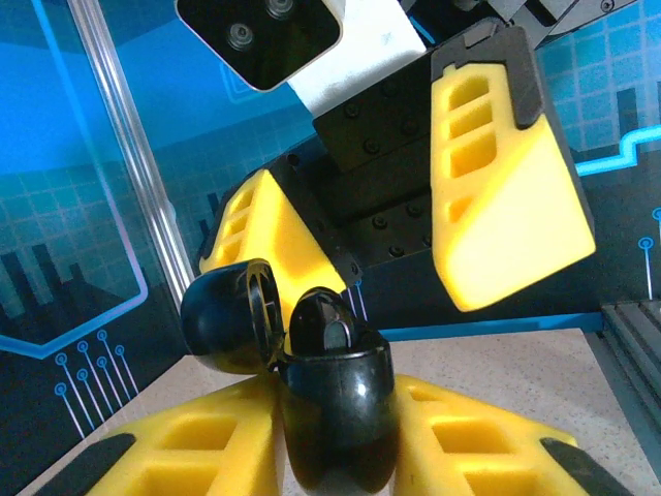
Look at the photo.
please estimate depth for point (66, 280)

24.6 inches

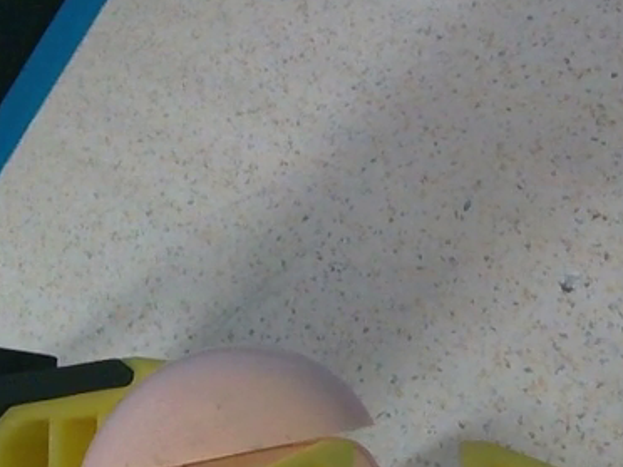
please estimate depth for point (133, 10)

21.4 inches

